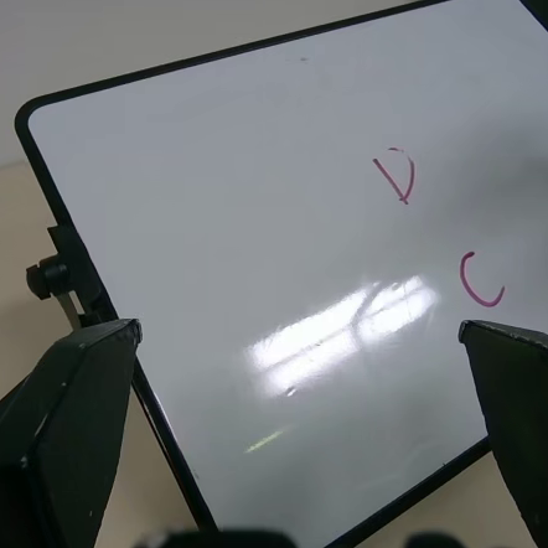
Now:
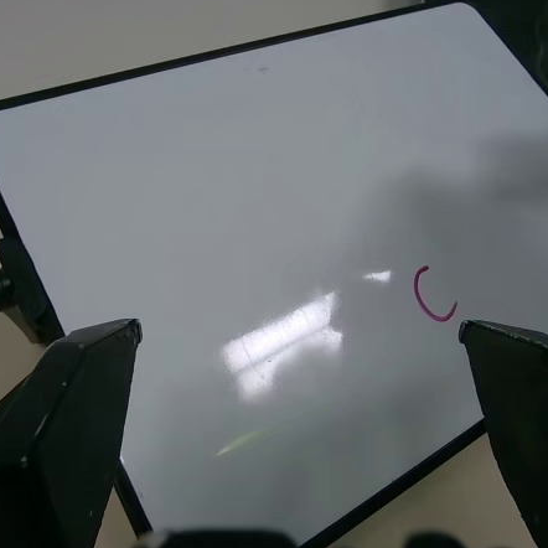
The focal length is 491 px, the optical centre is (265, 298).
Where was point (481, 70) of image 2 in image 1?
[524, 58]
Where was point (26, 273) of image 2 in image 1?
[81, 259]
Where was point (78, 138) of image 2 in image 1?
[127, 129]
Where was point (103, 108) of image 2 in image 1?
[150, 100]
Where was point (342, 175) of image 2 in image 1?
[385, 164]
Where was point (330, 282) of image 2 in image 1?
[375, 270]
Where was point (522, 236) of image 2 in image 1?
out of view
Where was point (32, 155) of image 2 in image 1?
[84, 146]
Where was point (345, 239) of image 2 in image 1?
[389, 228]
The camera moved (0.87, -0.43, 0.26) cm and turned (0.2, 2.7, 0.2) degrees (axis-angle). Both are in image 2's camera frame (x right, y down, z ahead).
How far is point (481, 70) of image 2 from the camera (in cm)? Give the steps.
Match in image 1: (524, 58)
Lens distortion: too large to triangulate
Depth by eye ≈ 26.3 cm
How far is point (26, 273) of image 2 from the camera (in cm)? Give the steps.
Match in image 1: (81, 259)
Lens distortion: small
Without the rotation = (81, 259) rotated by (-0.2, -2.7, -0.2) degrees = (54, 261)
Shift in x = 54 − 26 = 28 px
Pixels from centre = 54 − 265 = -211 px
Depth = (focal length × move right − pixels from centre × move ahead) / shift = (491 × 0.87 − (-211) × 0.26) / 28 = (427.17 − (-54.86)) / 28 = 482.03 / 28 = 17.2 cm
